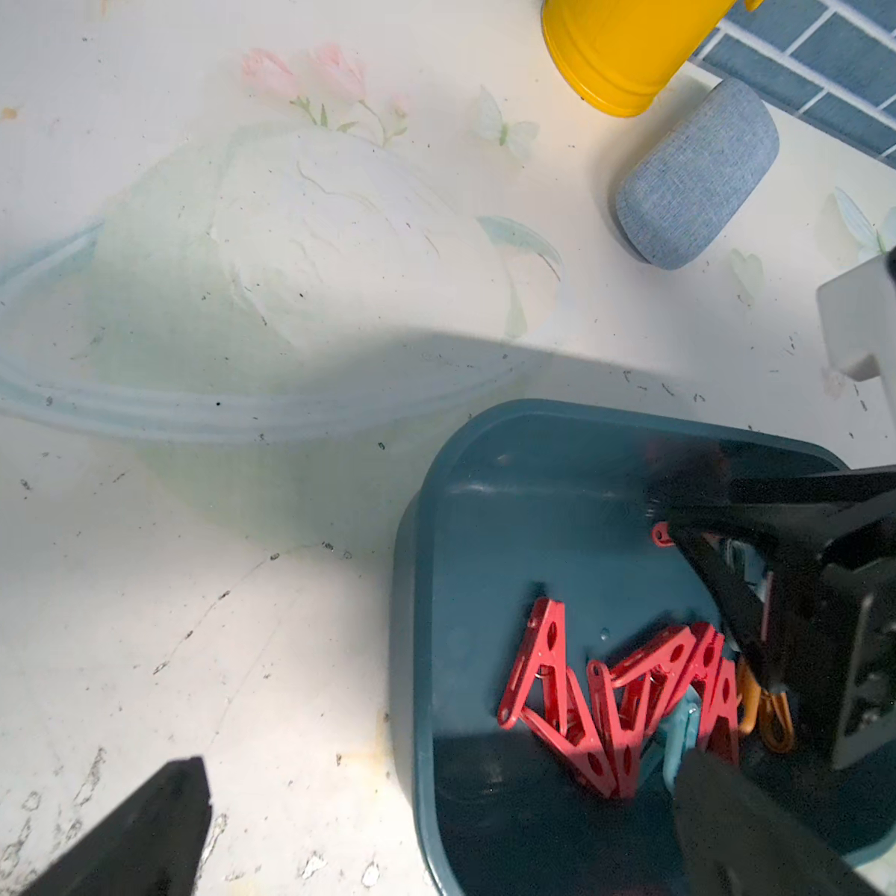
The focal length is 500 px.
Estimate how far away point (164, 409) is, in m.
0.20
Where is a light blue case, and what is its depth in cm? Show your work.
Location: (688, 188)
Edge pixels: (663, 139), (735, 211)
Apparent size = √((735 - 663)² + (211 - 139)²) = 102 px
Actual size ≈ 5.9 cm
Distance = focal length × actual size / apparent size = 500 × 5.9 / 102 = 28.9 cm
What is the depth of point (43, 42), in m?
0.20
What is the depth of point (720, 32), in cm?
39.1
